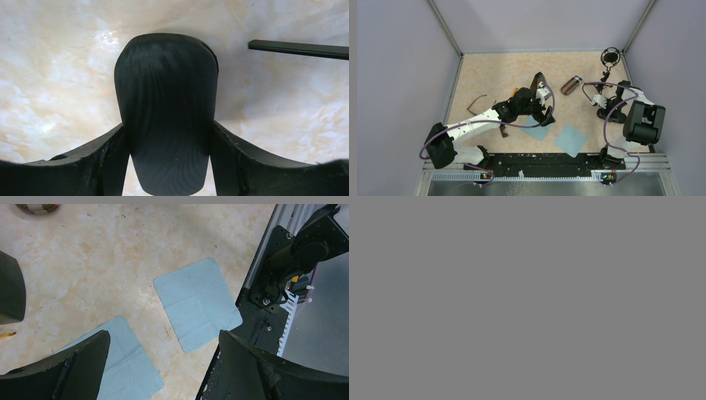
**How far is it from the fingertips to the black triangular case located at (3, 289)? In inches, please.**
8.1

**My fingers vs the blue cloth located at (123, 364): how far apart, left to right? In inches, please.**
2.4 left

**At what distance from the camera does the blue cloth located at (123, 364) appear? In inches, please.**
11.6

